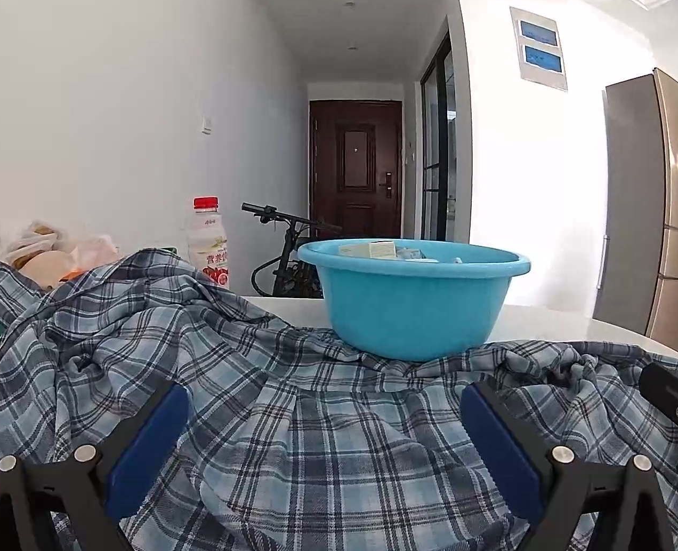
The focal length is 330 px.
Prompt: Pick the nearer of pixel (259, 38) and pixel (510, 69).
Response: pixel (510, 69)

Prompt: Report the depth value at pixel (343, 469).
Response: 0.21 m

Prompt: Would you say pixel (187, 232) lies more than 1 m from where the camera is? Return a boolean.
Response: false

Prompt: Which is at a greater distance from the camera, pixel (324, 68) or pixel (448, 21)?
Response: pixel (324, 68)

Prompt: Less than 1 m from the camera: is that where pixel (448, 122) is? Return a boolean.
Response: false

